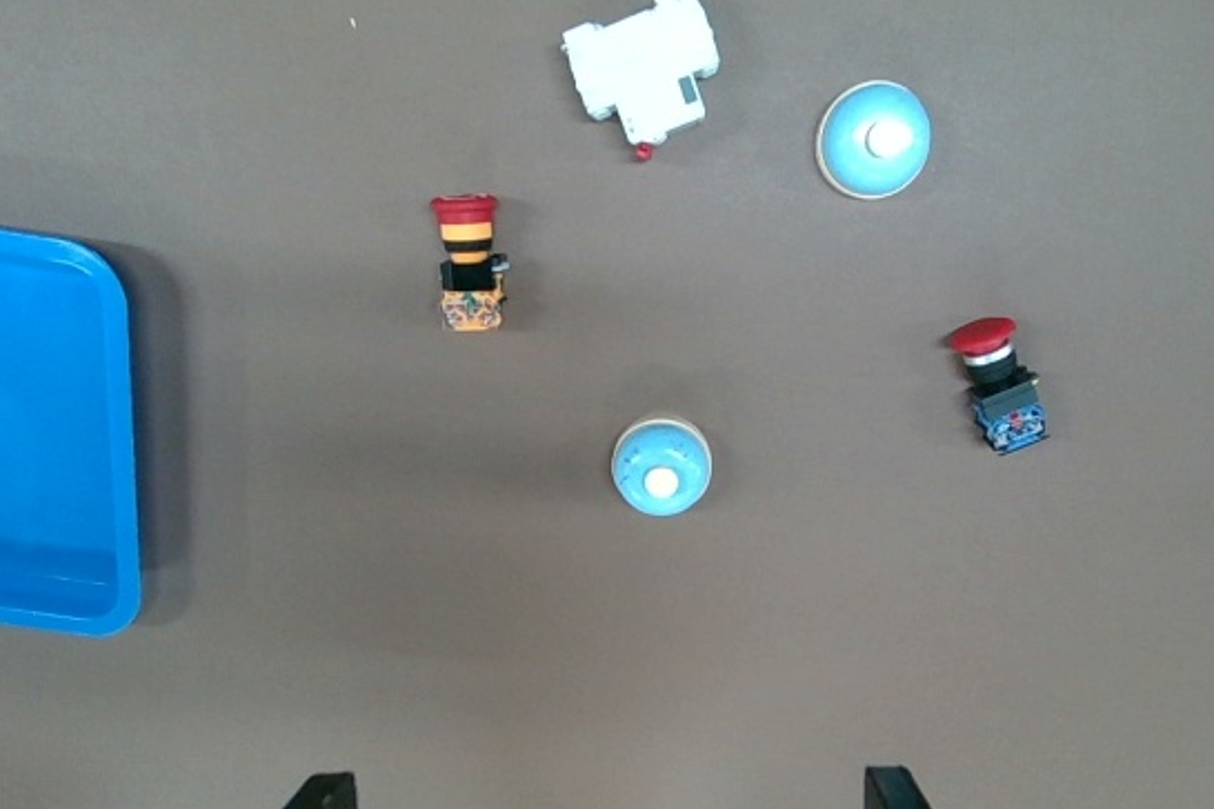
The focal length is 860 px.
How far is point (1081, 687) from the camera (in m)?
0.595
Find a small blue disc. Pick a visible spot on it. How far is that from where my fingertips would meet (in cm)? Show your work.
Where the fingertips would meet: at (611, 785), depth ~ 16.4 cm
Small blue disc: at (872, 136), depth ~ 45.6 cm
Ahead = object depth - fingertip depth = 45.6 - 16.4 = 29.2 cm
Right of the fingertips ~ 12.0 cm
Down from the fingertips ~ -23.9 cm
Total distance = sqrt(ahead**2 + right**2 + down**2) = sqrt(29.2**2 + 12.0**2 + (-23.9)**2) = 39.6 cm
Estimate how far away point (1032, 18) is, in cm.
47.1
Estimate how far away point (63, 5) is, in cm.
48.7
